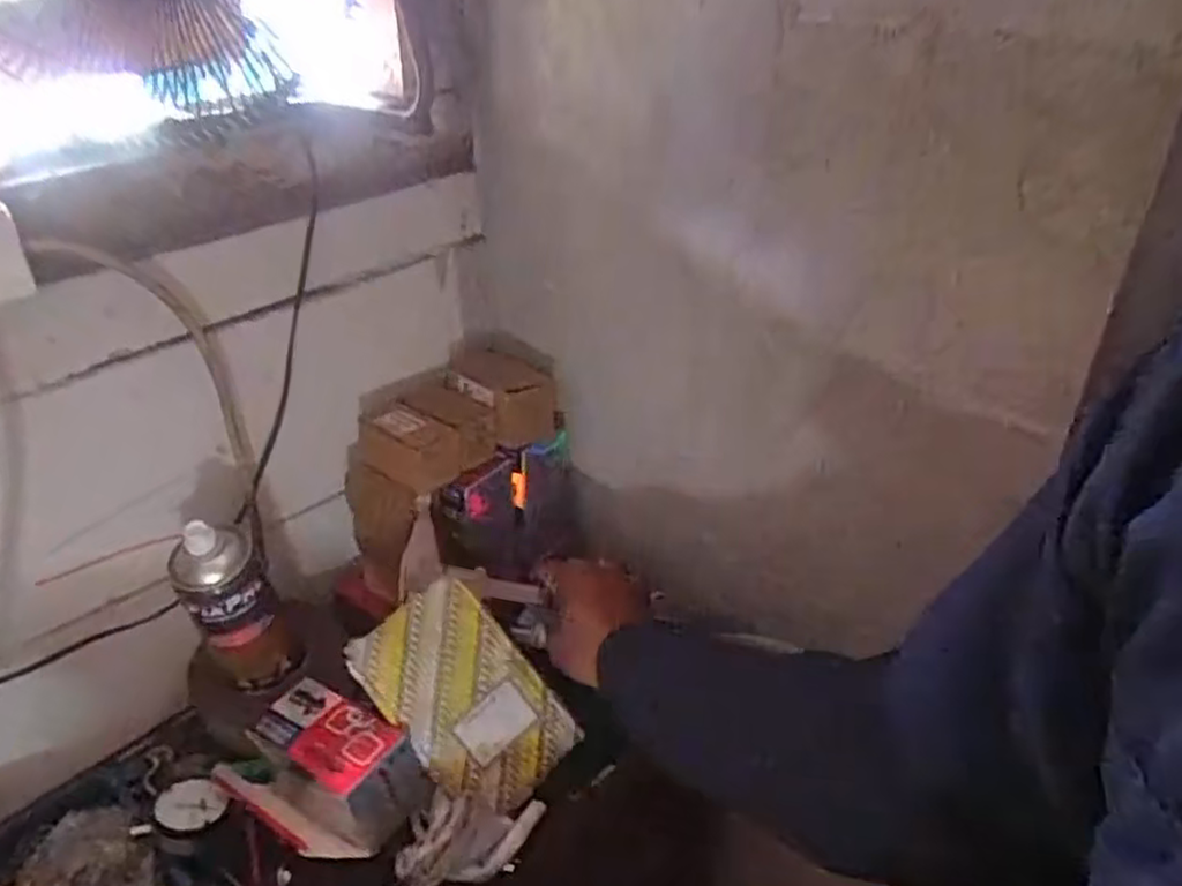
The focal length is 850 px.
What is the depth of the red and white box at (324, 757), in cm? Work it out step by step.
Endpoints: (265, 708), (395, 832)
Real size ≈ 13.1 cm
Size in the image = sqrt((395 - 265)^2 + (832 - 708)^2) = 180 px
Depth = focal length * real size / size in the image = 850 * 13.1 / 180 = 61.9 cm
